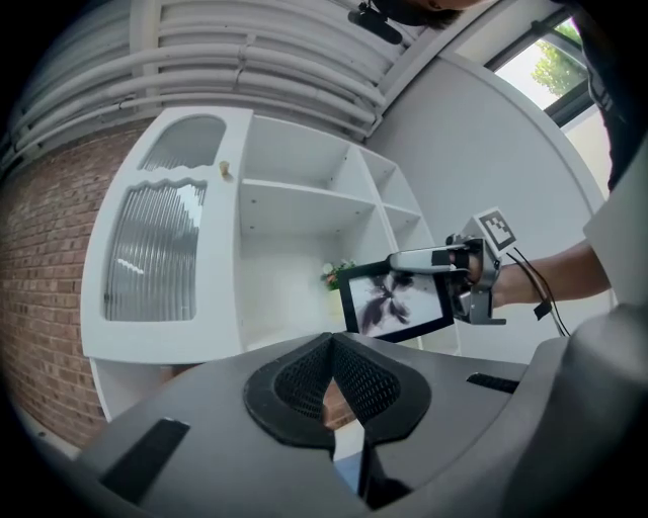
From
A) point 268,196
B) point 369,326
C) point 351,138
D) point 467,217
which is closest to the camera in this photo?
point 369,326

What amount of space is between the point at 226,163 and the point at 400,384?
1.213ft

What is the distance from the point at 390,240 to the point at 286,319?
0.40 meters

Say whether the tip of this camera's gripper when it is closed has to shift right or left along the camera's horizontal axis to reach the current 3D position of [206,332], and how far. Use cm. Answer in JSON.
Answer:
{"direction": "left", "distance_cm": 17.6}

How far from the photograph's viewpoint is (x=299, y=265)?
1.735 ft

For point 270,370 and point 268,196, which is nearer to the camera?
point 270,370

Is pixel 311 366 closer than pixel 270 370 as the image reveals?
No

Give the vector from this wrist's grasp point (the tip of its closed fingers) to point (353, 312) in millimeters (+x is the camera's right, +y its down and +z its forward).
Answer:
(26, 17, 81)

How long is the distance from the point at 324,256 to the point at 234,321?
1.401 feet

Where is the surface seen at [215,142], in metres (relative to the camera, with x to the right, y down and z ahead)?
(-0.270, -0.279, 0.265)

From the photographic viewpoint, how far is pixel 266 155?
512 mm

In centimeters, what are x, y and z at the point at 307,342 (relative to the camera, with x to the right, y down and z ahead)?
(-1.3, 5.6, 9.4)

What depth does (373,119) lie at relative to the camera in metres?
0.93

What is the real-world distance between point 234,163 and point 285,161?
0.36 metres

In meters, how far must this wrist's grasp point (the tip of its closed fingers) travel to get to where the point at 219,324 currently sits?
0.18

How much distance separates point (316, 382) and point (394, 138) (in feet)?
4.95

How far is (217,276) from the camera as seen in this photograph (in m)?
0.20

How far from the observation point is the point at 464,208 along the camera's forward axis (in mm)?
667

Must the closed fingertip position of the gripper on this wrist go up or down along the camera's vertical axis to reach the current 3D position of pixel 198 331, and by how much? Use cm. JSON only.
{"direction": "down", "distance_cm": 4.8}

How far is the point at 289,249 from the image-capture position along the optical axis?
0.53m

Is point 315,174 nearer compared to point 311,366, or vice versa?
point 311,366

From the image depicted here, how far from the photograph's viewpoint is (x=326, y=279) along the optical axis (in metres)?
0.51

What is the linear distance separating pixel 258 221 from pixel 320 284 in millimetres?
296

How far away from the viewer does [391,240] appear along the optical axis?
43.8 centimetres

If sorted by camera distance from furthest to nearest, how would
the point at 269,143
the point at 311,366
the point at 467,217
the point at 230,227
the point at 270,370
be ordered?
the point at 467,217, the point at 269,143, the point at 230,227, the point at 311,366, the point at 270,370

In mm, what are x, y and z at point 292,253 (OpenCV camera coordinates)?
(-125, -16, 531)

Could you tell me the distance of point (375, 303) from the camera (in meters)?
0.19
